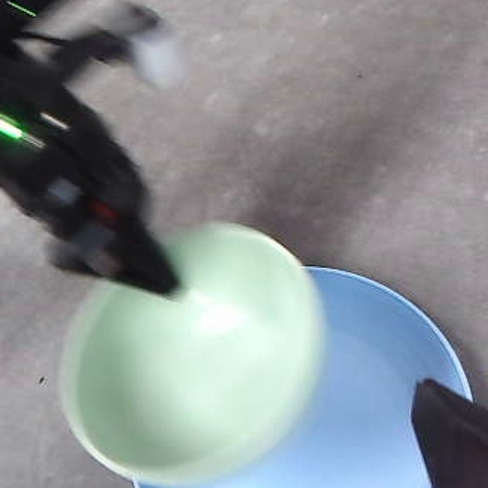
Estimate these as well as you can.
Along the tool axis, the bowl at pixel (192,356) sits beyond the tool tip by 21.8 centimetres.
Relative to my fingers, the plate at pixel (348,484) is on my right.
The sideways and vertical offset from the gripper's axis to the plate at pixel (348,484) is 10.1 centimetres right and 19.0 centimetres down.
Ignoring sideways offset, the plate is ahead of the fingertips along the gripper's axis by 19.7 centimetres.
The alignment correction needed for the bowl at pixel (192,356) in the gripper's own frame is 1.4 centimetres right and 12.1 centimetres down.
